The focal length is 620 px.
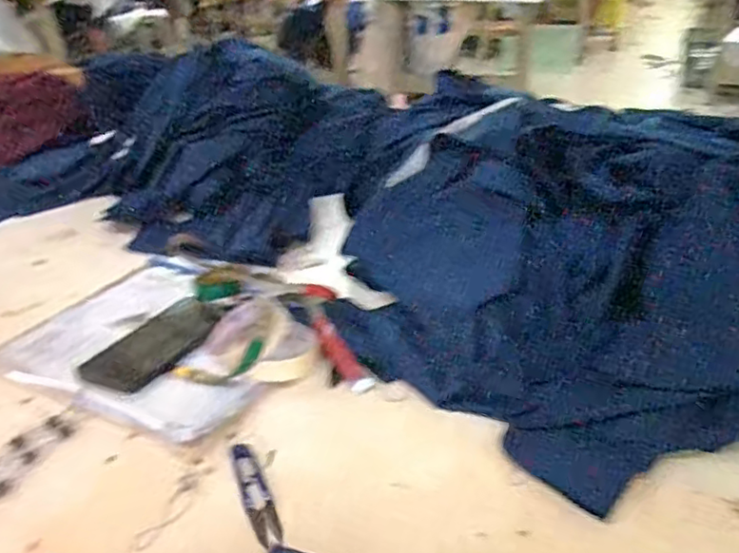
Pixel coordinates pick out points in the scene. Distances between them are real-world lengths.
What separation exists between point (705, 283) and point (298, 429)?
0.394 meters

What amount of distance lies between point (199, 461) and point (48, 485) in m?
0.125

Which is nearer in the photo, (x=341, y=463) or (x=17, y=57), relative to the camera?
(x=341, y=463)

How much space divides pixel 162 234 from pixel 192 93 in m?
0.304

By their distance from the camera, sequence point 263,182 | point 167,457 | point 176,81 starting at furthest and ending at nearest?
point 176,81, point 263,182, point 167,457

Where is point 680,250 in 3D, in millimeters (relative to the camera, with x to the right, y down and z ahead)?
(301, -25, 584)

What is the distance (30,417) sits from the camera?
1.977ft

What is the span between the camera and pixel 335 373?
2.051 ft

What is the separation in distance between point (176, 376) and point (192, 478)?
0.403 feet

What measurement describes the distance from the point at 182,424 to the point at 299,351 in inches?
5.16

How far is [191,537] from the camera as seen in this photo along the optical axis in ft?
1.576

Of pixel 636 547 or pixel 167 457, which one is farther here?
pixel 167 457

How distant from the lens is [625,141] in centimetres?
67.4

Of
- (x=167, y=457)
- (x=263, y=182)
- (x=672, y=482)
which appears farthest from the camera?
(x=263, y=182)

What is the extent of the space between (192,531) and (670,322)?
1.458 feet

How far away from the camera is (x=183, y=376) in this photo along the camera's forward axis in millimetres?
619

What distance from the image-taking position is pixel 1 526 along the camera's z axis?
19.87 inches

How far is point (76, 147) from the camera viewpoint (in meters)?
1.123

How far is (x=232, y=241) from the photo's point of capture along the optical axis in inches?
34.07

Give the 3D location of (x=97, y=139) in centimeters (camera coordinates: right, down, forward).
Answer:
(-47.8, -24.2, 112.8)

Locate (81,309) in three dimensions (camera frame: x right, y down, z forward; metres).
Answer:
(-0.346, 0.040, 0.769)

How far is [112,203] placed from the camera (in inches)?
40.04

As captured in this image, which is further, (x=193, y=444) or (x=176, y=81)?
(x=176, y=81)
